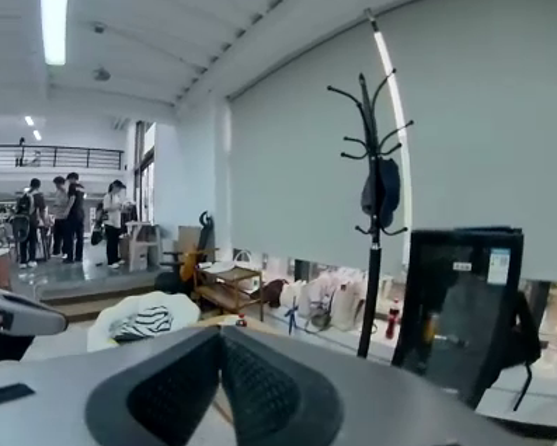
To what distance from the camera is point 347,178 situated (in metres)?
1.506

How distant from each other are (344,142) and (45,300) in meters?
3.602

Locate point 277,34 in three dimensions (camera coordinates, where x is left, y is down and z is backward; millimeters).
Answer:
(-75, -1609, -1487)

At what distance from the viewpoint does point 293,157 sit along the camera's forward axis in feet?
5.911

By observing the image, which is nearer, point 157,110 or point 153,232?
point 157,110

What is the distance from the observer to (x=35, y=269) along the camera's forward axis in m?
1.944

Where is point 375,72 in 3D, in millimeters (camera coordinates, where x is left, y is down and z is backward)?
(-719, -1022, -1290)

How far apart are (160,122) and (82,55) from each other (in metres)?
1.524

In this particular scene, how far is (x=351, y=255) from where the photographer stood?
4.921 ft

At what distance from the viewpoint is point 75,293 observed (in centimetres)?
178.8

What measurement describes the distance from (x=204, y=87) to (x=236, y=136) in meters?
0.779

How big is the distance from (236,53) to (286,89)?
0.657 m

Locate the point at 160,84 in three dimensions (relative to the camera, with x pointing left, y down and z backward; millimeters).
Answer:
(1483, -1892, -2234)

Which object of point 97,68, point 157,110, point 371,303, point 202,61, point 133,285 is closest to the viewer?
point 371,303

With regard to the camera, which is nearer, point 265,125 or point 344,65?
point 344,65

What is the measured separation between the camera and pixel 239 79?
2068 mm

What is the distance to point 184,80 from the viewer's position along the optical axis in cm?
227.8

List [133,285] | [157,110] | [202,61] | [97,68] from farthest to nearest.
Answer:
[157,110] → [133,285] → [202,61] → [97,68]

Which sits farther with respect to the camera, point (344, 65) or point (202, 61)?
point (202, 61)

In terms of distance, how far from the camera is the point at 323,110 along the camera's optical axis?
158.3cm

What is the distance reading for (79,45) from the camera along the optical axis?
1129 millimetres

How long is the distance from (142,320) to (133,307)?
173mm

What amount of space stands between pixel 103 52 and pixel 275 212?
2.517m
